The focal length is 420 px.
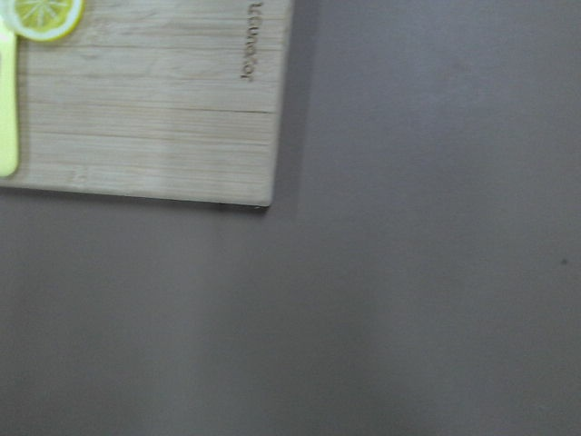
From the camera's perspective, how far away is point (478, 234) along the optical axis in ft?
0.932

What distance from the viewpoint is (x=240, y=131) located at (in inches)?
11.65

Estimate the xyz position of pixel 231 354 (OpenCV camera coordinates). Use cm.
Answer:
(-4.3, 10.0, 30.4)

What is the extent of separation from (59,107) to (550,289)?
37.3 centimetres

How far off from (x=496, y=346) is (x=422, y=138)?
14.8cm

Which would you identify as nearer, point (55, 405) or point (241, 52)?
point (241, 52)

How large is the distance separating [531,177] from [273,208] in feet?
0.581

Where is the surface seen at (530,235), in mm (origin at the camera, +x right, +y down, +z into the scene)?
(159, 13, 279)

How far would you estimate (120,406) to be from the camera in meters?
0.314

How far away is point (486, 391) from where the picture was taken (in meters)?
0.277

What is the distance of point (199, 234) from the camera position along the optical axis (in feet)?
1.030

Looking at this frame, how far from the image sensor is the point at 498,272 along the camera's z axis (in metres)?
0.281

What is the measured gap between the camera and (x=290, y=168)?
0.306 m

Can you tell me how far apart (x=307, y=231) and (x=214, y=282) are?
78 millimetres

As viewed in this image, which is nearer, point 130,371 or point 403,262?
point 403,262

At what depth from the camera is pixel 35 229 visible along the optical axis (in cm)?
33.5

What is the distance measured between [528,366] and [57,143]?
0.368 meters

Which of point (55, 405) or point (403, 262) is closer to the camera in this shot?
point (403, 262)

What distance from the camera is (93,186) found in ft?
1.020

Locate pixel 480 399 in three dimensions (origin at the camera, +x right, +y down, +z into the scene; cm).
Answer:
(12.5, 12.1, 27.7)

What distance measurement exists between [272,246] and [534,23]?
0.239 m
